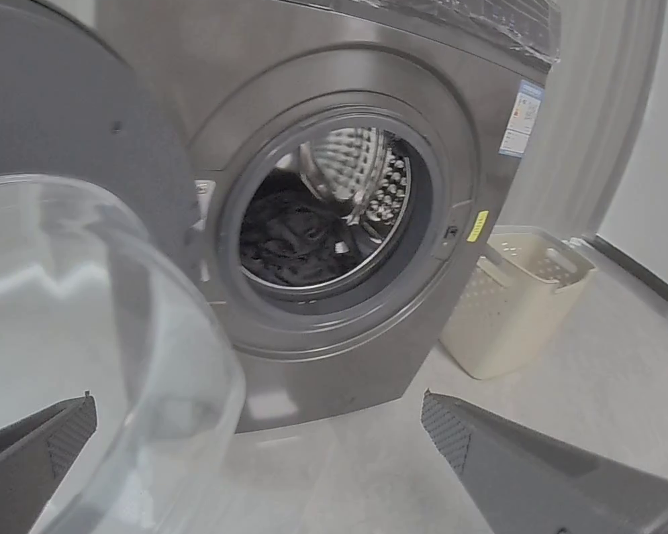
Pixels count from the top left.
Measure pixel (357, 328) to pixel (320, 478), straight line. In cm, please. approximately 31.7 cm
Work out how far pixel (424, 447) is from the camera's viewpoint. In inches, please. approximately 29.6 in
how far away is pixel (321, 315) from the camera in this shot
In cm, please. approximately 53.5 cm
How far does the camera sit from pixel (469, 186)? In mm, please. approximately 509 mm
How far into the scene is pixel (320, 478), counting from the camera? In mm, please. approximately 635 mm
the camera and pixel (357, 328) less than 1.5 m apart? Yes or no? yes
